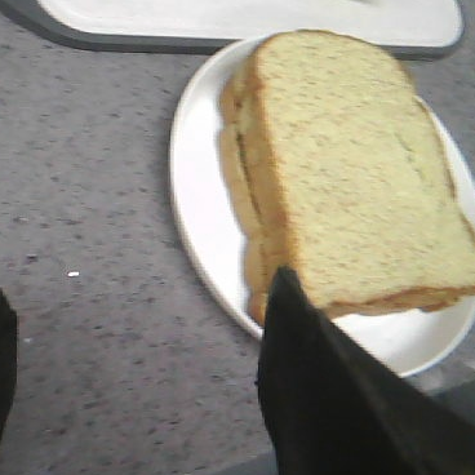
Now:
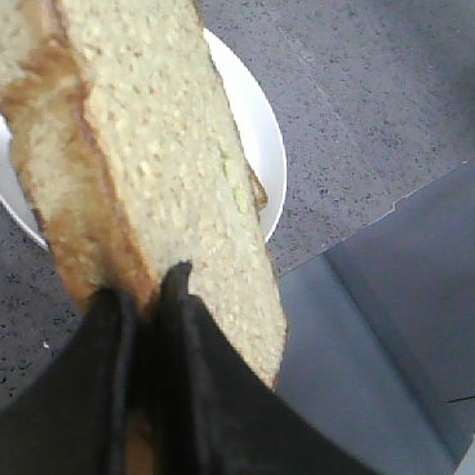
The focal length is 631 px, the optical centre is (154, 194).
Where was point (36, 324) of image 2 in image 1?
[195, 377]
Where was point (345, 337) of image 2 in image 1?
hidden
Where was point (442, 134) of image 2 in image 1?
out of view
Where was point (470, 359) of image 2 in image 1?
out of view
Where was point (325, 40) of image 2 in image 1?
out of view
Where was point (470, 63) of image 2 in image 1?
out of view
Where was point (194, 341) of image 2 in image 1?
on the gripper
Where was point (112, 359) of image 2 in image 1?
on the gripper
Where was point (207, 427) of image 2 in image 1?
on the gripper
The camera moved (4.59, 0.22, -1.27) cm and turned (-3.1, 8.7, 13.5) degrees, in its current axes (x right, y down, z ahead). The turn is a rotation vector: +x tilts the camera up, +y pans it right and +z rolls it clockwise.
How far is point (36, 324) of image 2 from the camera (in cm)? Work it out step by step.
Same point in image 1: (195, 377)
Lens distortion: small
With the camera's turn undone = (195, 377) rotated by (3.1, -8.7, -13.5) degrees = (137, 337)
Parallax in x = 137 − 36 = 101 px
Pixels from centre = 137 − 154 = -17 px
Depth = (focal length × move right − pixels from centre × move ahead) ÷ parallax = (631 × 4.59 − (-17) × (-1.27)) ÷ 101 = (2896.29 − 21.59) ÷ 101 = 2874.7 ÷ 101 = 28.5 cm
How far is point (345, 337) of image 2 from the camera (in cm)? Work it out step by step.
Same point in image 1: hidden, so can't triangulate
Estimated depth ≈ 137.1 cm
